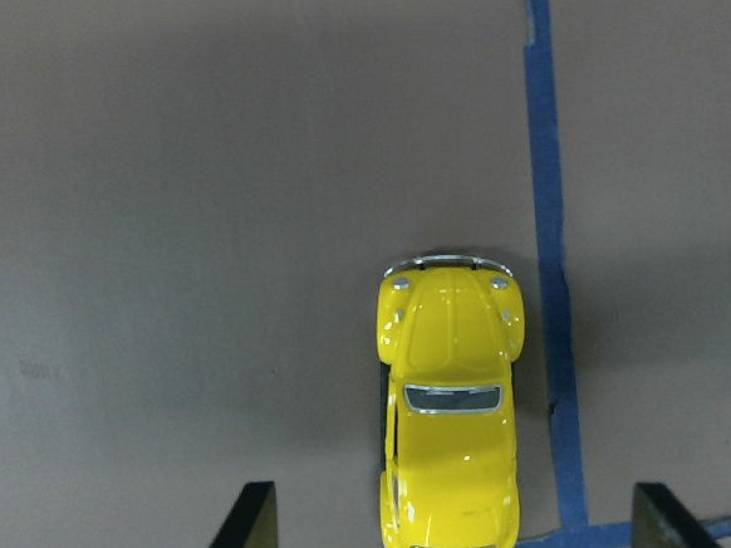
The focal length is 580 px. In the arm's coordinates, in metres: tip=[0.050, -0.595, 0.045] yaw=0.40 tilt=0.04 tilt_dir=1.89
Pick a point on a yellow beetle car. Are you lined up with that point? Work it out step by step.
Yellow beetle car: pixel (450, 313)
Going straight down, the gripper lands at: (446, 473)
Gap right in the image ≈ 0.002 m
Gap up in the image ≈ 0.048 m
Image right, in the arm's axes = (cos(yaw), sin(yaw)) = (cos(0.40), sin(0.40)) = (0.921, 0.389)
Image up, in the arm's axes = (-sin(yaw), cos(yaw)) = (-0.389, 0.921)
Move = gap right × image right + gap up × image up = 0.002 × (0.921, 0.389) + 0.048 × (-0.389, 0.921) = (-0.017, 0.045) m
New position = tip + move = (0.050, -0.595) + (-0.017, 0.045) = (0.033, -0.550) m
Length of the move = √((-0.017)² + 0.045²) = 0.048 m
Lined up (within 0.02 m)? 0.048 ≥ 0.02, so no
